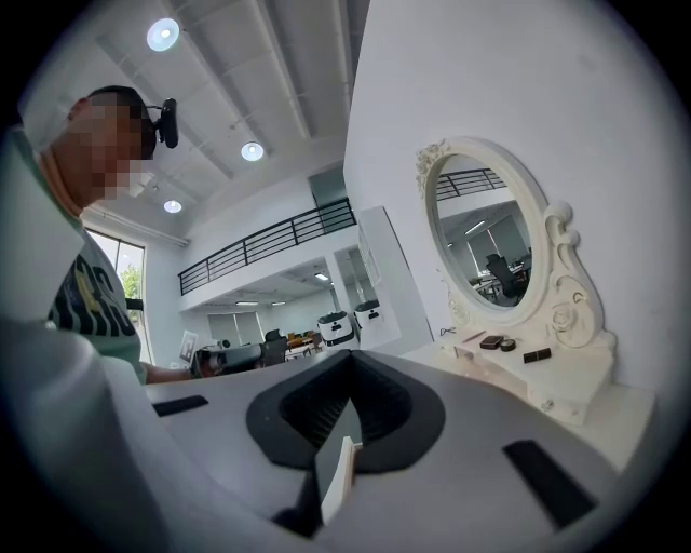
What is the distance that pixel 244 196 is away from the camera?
4.34 meters

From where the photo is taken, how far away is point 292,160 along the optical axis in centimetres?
434.4

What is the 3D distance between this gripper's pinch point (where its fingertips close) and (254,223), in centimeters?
516.0

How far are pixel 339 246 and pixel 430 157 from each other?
324.5 cm

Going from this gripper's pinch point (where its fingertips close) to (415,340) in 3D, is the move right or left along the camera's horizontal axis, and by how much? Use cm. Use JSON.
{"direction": "right", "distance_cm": 55.1}

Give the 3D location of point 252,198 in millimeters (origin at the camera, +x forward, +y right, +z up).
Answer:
(4318, -2992, 2284)

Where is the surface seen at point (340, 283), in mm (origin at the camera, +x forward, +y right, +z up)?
(3586, -199, -242)

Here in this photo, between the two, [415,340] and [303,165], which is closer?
[415,340]

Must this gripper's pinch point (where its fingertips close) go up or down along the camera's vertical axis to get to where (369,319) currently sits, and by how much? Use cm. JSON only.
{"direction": "down", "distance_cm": 72.0}

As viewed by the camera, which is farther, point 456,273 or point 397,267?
point 397,267

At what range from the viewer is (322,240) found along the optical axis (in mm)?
3757

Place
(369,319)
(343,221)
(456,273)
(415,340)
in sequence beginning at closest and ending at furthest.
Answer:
(456,273), (415,340), (369,319), (343,221)

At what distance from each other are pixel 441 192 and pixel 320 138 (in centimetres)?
565.6

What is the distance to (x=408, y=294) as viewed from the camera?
51.48 inches

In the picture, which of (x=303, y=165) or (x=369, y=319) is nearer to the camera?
(x=369, y=319)

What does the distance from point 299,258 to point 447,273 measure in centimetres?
346.9

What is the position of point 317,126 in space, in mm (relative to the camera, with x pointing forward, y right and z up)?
(3920, -959, 4411)

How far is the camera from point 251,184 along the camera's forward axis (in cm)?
436.4

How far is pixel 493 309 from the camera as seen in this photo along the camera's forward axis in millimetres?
465

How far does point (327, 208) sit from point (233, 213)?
3067 millimetres

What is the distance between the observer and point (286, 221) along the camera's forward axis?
13.445 feet

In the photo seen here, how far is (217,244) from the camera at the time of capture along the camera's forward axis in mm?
4225

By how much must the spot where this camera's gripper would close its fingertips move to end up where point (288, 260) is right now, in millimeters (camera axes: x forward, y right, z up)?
(3646, -1446, 334)

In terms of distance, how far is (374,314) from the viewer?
8.641 feet

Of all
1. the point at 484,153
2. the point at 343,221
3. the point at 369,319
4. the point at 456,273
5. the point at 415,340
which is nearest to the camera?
the point at 484,153

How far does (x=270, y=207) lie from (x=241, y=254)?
1556mm

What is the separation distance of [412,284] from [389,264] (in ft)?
0.87
